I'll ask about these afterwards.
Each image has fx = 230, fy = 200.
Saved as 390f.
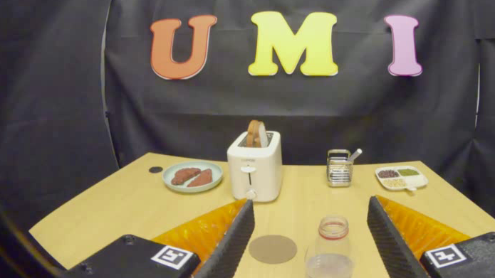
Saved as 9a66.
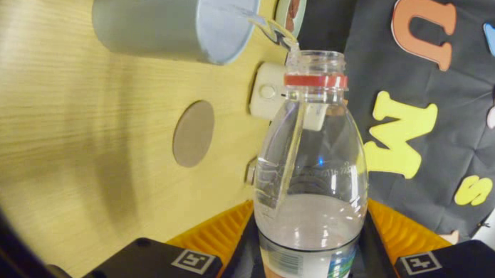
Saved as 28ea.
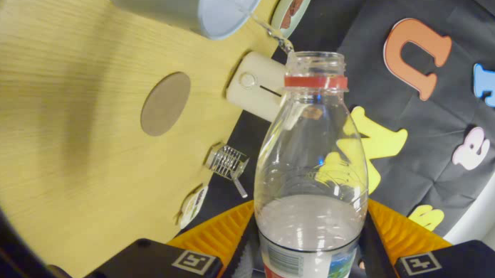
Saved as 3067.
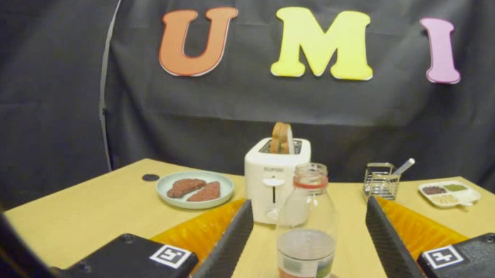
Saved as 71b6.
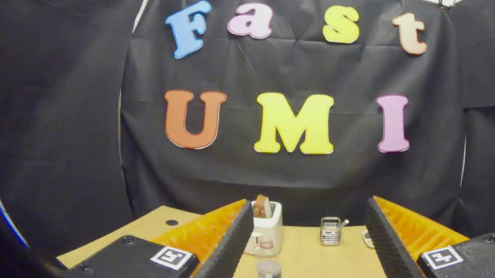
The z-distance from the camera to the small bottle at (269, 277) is 470 millimetres.
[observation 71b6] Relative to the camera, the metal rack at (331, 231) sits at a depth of 730 millimetres.
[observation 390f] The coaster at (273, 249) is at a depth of 399 millimetres.
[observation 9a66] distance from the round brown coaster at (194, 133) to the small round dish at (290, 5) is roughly 419 millimetres
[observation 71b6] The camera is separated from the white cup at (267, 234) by 672 millimetres.
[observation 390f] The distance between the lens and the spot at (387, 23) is 698 millimetres.
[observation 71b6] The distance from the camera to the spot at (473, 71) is 702 millimetres.
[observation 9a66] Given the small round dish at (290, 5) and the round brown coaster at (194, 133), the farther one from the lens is the small round dish.
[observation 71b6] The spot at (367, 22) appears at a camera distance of 940 millimetres.
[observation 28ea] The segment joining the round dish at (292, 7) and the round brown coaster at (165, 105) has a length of 428 millimetres.
